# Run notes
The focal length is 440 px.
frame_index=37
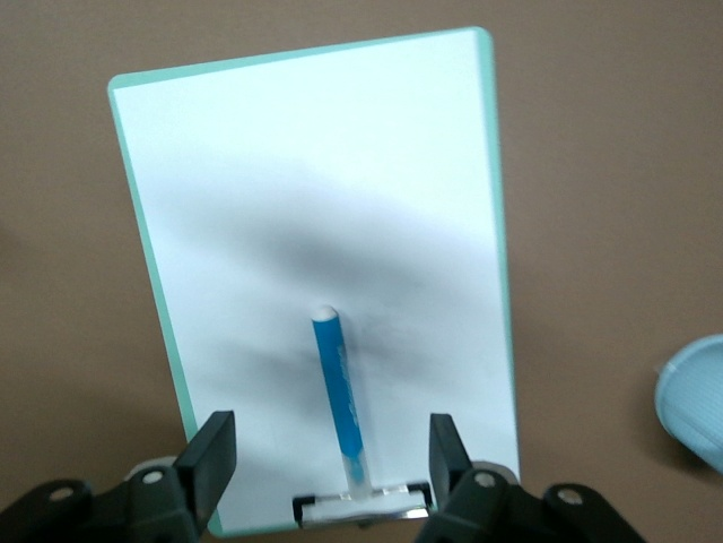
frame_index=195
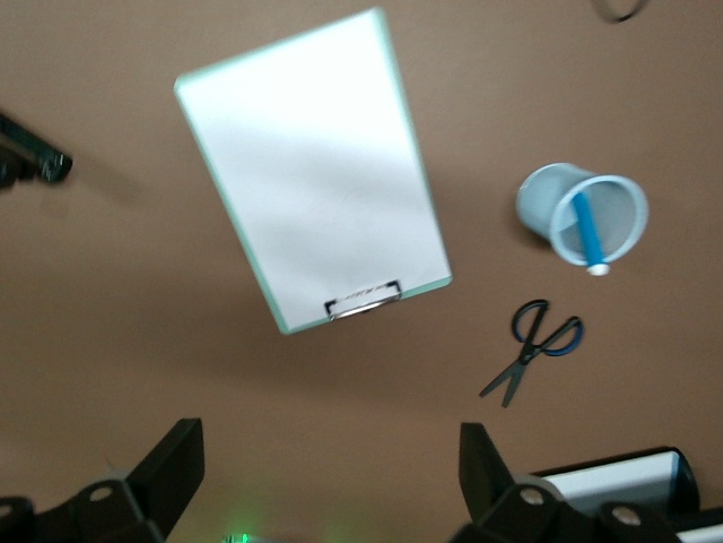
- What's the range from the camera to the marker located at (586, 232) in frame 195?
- I'd estimate 43.3 centimeters.
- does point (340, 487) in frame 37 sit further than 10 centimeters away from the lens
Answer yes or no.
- yes
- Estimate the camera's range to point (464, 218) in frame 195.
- 51.0 centimeters or so.
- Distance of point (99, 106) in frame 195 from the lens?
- Maybe 45.1 centimeters.
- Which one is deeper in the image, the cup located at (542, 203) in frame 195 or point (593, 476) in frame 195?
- Point (593, 476) in frame 195 is the more distant one.
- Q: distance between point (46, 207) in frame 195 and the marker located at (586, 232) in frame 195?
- Approximately 58.2 centimeters.
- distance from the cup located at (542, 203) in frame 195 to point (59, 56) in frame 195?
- approx 50.9 centimeters
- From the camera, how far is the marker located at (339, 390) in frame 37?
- 27.4 centimeters, roughly.
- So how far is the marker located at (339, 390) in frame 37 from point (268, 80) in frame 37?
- Looks like 19.0 centimeters.
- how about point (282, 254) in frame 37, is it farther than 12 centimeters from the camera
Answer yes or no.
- yes
